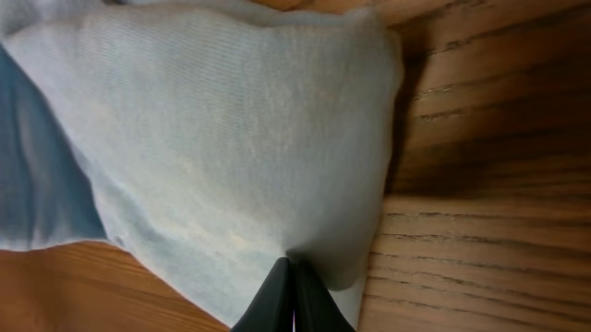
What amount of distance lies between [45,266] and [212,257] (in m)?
0.28

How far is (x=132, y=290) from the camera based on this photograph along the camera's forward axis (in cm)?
22.9

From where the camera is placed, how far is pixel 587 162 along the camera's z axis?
7.6cm

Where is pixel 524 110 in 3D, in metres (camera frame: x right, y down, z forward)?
(0.061, -0.014, 0.078)

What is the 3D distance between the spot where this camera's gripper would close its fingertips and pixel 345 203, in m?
0.03

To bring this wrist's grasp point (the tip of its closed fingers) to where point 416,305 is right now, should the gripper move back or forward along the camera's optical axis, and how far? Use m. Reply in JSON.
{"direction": "forward", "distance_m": 0.020}

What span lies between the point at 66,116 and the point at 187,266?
3.99 inches

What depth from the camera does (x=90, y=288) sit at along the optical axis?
10.61 inches

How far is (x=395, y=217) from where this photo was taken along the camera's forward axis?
0.10m

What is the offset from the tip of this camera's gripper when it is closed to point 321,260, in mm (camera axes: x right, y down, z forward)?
(11, 0, 15)

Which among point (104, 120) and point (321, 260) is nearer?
point (321, 260)

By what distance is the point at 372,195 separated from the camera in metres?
0.10

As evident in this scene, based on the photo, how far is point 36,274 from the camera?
0.33m

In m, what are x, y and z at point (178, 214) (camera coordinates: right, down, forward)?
(-0.055, 0.024, 0.145)

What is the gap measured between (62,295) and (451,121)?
0.40 meters

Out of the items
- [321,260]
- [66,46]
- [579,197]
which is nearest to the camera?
[579,197]

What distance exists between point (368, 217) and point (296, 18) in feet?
0.23

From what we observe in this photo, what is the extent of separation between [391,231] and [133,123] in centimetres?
11.8

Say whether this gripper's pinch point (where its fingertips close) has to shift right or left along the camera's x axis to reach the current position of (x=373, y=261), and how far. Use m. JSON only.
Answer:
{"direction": "right", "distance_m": 0.032}

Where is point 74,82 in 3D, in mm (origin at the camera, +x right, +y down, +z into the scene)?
(-103, -39, 140)

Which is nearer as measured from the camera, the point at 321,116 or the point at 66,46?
the point at 321,116

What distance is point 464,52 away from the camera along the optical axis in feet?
0.26

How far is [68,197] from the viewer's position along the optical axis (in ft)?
0.59

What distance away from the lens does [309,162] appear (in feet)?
0.34

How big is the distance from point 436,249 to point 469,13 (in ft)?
0.24

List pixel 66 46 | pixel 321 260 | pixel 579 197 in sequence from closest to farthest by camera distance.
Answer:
1. pixel 579 197
2. pixel 321 260
3. pixel 66 46

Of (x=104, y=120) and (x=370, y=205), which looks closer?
(x=370, y=205)
